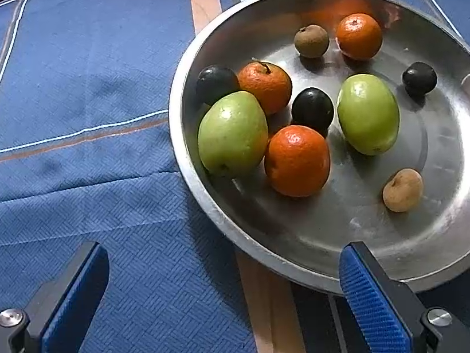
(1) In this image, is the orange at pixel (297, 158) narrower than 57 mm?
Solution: Yes
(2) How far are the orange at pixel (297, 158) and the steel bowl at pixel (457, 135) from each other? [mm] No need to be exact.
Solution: Around 137 mm, point to point.
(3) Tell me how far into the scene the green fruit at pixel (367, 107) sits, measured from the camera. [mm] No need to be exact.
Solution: 193 mm, roughly.
